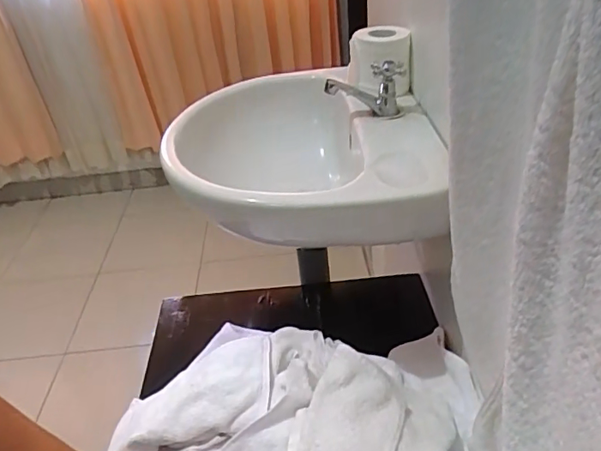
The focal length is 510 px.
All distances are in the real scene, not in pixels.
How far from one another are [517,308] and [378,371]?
0.314 meters

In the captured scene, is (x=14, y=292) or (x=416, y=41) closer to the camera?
(x=416, y=41)

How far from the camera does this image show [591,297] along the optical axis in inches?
11.43

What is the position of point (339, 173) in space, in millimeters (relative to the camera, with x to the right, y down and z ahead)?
(69, -93, 922)

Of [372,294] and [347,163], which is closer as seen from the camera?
[347,163]

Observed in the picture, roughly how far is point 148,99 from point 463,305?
192.6cm

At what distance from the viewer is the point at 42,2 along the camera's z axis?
6.481ft

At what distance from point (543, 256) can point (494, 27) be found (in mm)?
181

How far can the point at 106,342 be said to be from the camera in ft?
5.427

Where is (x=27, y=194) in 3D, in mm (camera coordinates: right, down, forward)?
(-1290, -148, 2432)

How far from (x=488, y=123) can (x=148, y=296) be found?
1.586 metres

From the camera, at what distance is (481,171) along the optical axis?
454 millimetres

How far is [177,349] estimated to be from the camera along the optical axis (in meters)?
0.915

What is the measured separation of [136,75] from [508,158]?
1.991 meters

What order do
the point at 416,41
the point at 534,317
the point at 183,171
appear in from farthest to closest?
the point at 416,41 > the point at 183,171 > the point at 534,317

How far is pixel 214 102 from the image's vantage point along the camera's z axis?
0.898m

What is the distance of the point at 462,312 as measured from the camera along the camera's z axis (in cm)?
54.2

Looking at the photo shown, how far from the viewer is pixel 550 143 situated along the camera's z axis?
30.3cm

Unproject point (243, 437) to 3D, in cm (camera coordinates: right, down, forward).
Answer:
(-6.6, 24.3, 58.8)

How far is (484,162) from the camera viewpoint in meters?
0.446

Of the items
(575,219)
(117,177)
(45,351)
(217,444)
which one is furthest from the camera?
(117,177)

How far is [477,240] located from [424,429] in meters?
0.277
